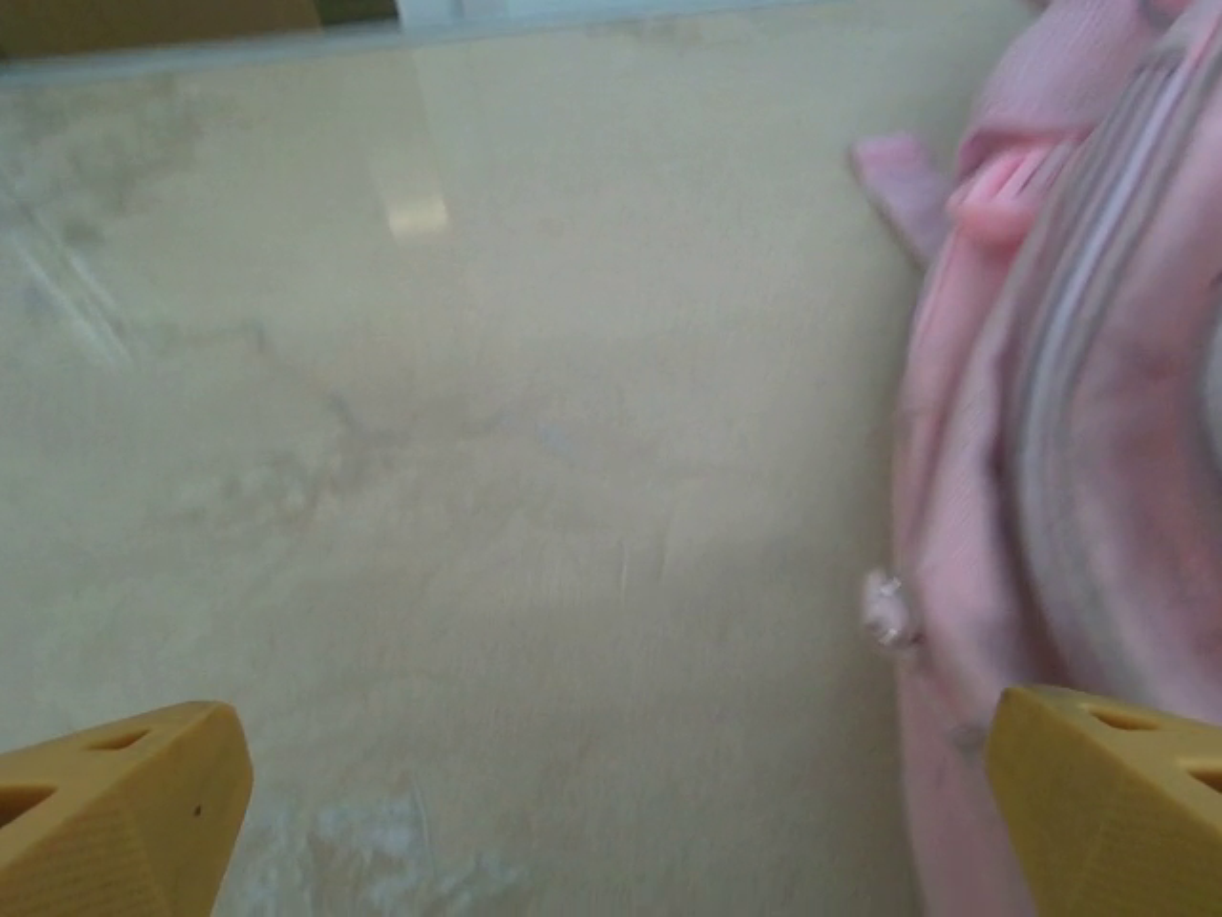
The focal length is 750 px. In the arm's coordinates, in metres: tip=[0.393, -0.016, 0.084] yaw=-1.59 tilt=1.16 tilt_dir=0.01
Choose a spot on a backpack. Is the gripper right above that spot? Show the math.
Backpack: at (1089, 423)
Going straight down, the gripper lands at: (639, 852)
Gap right in the picture ≈ 0.084 m
Gap up in the picture ≈ 0.059 m
Picture right, in the arm's axes = (cos(yaw), sin(yaw)) = (cos(-1.59), sin(-1.59)) = (-0.019, -1.000)
Picture up, in the arm's axes = (-sin(yaw), cos(yaw)) = (1.000, -0.019)
Move = gap right * picture right + gap up * picture up = 0.084 * (-0.019, -1.000) + 0.059 * (1.000, -0.019) = (0.057, -0.085) m
New position = tip + move = (0.393, -0.016) + (0.057, -0.085) = (0.450, -0.101) m
Distance to move = sqrt(0.057^2 + (-0.085)^2) = 0.102 m
Lined up (within 0.02 m)? 0.102 >= 0.02, so no
